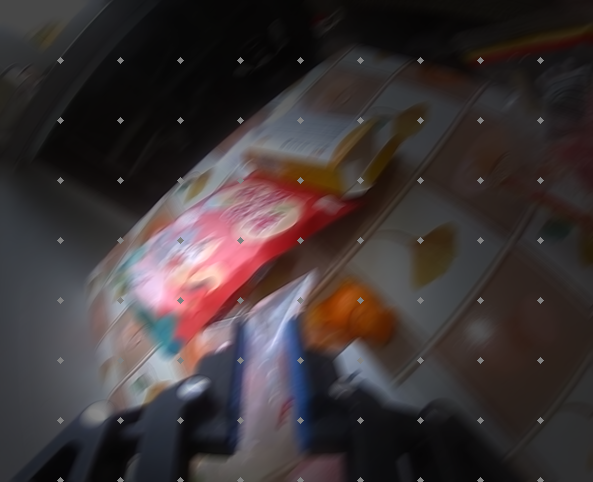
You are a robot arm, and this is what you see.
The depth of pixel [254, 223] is 23.3 cm.
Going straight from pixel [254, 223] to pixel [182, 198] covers 23.0 cm.
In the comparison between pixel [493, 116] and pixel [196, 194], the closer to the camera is pixel [493, 116].
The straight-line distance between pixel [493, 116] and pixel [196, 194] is 36.2 cm.
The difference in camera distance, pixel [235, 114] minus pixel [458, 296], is 111.9 cm.
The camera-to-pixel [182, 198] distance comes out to 41.8 cm.
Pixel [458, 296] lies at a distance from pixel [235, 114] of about 132.7 cm.
